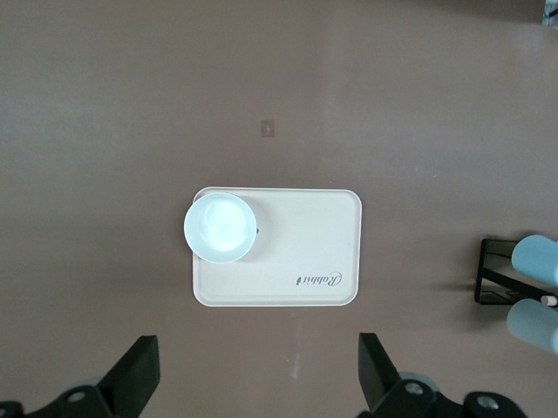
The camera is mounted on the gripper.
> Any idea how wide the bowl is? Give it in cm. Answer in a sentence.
In reality, the bowl is 11.9 centimetres wide.
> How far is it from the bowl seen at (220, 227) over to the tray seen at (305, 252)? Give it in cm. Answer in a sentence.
The distance separating the bowl and the tray is roughly 16.4 centimetres.
